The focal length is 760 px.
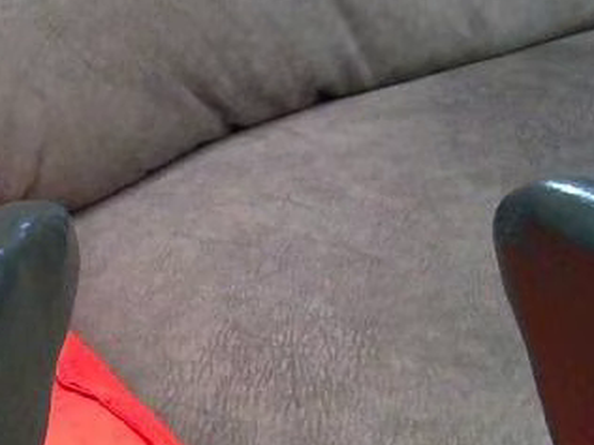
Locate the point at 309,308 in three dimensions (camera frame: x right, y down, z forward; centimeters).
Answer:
(0.4, 3.5, 31.1)

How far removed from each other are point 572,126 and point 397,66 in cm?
10.2

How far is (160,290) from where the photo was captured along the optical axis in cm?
32.2

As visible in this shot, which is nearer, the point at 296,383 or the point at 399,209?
the point at 296,383

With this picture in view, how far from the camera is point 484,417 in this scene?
273 millimetres

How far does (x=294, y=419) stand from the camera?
27.3 centimetres

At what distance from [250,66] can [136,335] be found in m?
0.165

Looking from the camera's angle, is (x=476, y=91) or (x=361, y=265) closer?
(x=361, y=265)

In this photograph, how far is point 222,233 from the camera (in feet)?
1.139

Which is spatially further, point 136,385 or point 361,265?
point 361,265

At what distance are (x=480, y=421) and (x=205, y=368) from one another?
100mm

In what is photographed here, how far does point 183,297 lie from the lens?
0.318 metres

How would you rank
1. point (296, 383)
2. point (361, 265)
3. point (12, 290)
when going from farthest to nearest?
1. point (361, 265)
2. point (296, 383)
3. point (12, 290)

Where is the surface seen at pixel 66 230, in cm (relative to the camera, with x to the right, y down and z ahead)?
(-3.0, 0.1, 9.7)

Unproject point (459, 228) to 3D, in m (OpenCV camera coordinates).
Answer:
(0.070, 0.003, 0.350)

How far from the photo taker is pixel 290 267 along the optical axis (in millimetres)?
329

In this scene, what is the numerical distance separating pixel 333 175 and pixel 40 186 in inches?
5.57

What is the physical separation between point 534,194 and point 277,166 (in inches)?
11.33

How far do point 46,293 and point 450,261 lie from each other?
0.867 ft

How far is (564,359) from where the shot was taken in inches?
3.64

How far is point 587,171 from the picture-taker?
38.8 centimetres

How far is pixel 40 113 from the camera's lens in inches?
13.39

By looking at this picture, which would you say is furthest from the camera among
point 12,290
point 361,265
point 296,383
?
point 361,265
